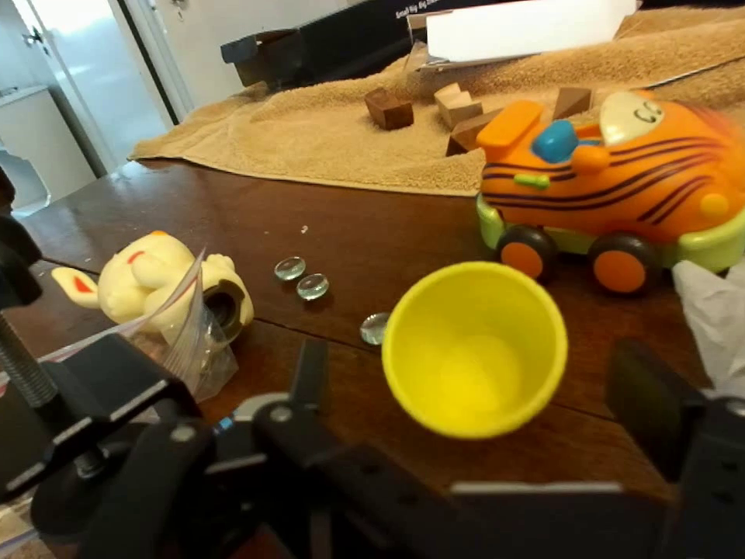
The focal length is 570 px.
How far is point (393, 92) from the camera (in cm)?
55.9
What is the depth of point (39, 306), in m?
0.411
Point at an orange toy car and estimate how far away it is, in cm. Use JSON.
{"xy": [630, 191], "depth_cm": 23.1}
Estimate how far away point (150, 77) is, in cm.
208.7
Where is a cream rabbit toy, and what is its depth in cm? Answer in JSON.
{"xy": [143, 270], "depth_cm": 27.4}
